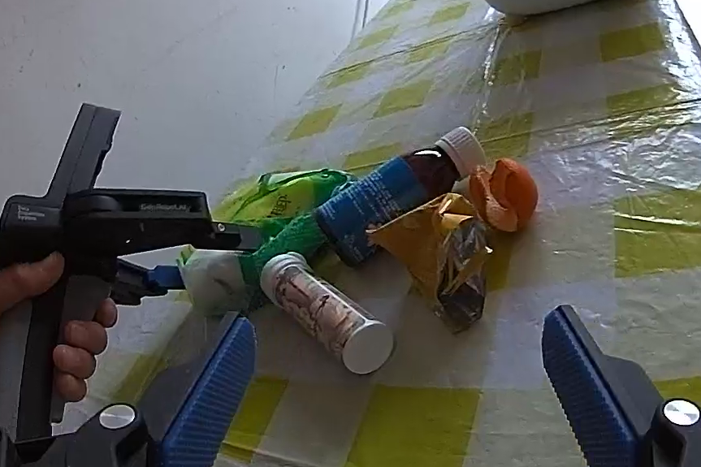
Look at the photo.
- Before the grasp: does the white tube near (x=331, y=313) fit within a 50 millimeters grip aperture?
- Yes.
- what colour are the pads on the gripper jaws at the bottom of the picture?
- dark blue
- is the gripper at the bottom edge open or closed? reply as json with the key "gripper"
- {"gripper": "open"}
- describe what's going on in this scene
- a small pile of items, including a bottle, a tube-shaped container and some crinkly packaging, sits on a table with a checked plastic cover. a hand on the left is holding a black gripper tool towards the pile. another gripper's two jaws reach in from the bottom of the view.
